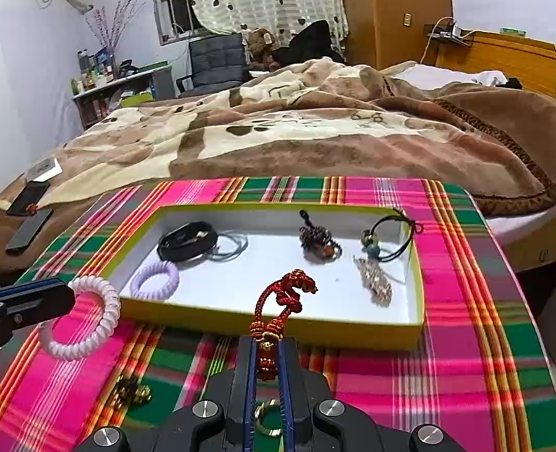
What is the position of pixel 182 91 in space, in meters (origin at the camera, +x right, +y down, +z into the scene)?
(-0.758, -1.121, 2.368)

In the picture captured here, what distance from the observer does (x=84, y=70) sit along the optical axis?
6.926 ft

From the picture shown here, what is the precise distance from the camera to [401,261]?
0.954 ft

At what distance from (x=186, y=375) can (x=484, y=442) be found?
0.712ft

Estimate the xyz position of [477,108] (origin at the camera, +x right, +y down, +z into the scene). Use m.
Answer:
(0.574, -0.357, 0.751)

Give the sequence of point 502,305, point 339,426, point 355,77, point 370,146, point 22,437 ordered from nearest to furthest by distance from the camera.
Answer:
point 339,426 → point 22,437 → point 502,305 → point 370,146 → point 355,77

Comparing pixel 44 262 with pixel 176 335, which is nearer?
pixel 176 335

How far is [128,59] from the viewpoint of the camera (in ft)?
7.509

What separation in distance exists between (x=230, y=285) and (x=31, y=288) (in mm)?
178

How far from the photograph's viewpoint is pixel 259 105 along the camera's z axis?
1.111 metres

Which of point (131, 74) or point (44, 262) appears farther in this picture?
point (131, 74)

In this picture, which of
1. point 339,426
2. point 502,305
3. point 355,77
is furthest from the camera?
point 355,77

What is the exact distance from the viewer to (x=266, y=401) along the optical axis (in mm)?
188

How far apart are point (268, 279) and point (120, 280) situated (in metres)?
0.153

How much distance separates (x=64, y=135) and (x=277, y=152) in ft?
6.823

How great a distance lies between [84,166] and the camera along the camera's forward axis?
0.807 meters

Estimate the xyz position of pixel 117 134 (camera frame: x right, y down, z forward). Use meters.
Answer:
(-0.571, -0.346, 1.021)

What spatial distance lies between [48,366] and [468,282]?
39.6 cm

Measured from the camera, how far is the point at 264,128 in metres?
0.849

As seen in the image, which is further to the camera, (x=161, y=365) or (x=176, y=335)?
(x=176, y=335)

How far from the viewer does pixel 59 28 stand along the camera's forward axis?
1731 mm

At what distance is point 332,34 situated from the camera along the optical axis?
2.258 metres

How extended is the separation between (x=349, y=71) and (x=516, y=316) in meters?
1.320
